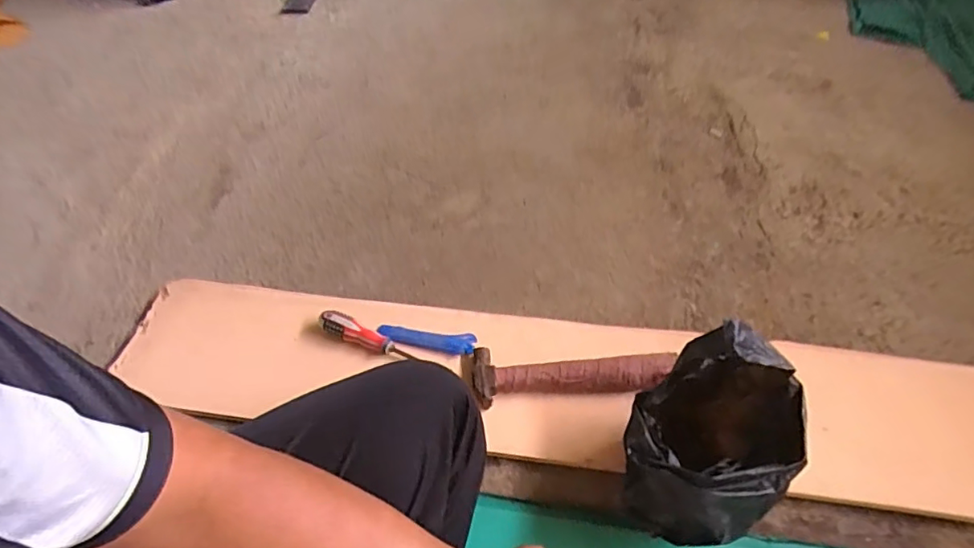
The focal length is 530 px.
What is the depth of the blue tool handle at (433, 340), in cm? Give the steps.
Edges: (377, 332), (477, 342)
Actual size: about 13.7 cm
Size in the image = sqrt((477 - 377)^2 + (342 - 332)^2) = 100 px
Distance = focal length * actual size / size in the image = 530 * 13.7 / 100 = 72.6 cm
